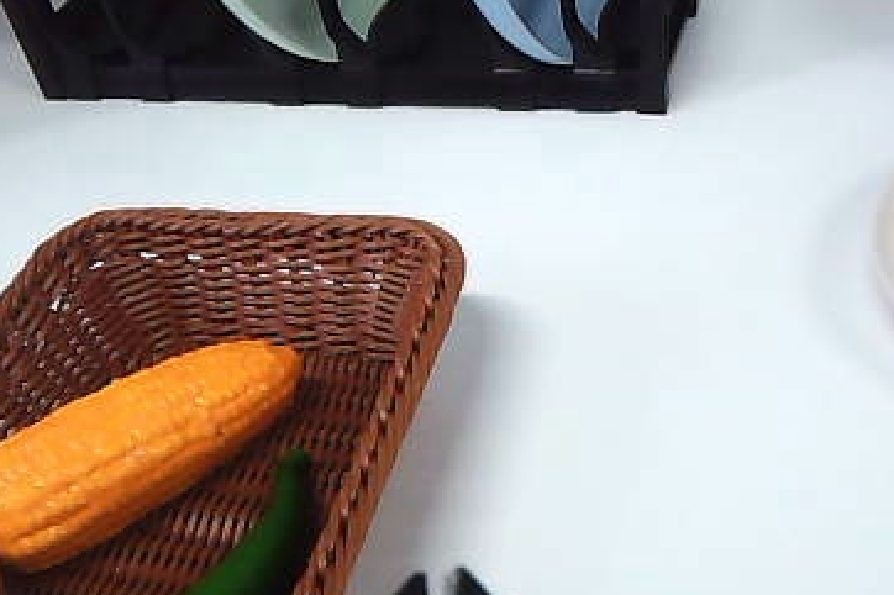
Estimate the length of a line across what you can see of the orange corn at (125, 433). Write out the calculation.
Physical size ≈ 4.7 cm
Endpoints: (102, 391), (165, 503)
Size in the image = √((165 − 102)² + (503 − 391)²) = 129 px
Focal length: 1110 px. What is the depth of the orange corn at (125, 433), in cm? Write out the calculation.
Distance = focal length × physical size ÷ size in the image = 1110 × 4.7 ÷ 129 = 40.4 cm
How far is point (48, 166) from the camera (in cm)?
65.5
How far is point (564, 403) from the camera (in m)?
0.462
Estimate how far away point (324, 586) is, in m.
0.335
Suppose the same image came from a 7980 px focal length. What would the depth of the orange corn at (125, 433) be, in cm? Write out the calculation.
Distance = focal length × physical size ÷ size in the image = 7980 × 4.7 ÷ 129 = 290.7 cm
